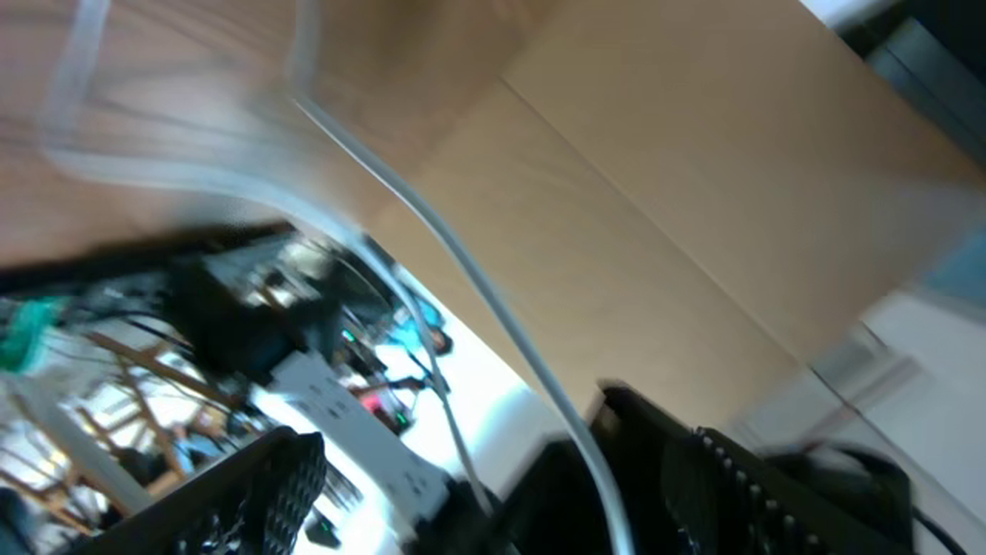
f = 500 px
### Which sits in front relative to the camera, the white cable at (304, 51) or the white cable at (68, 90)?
the white cable at (68, 90)

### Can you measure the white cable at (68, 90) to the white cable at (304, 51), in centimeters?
18.4 centimeters

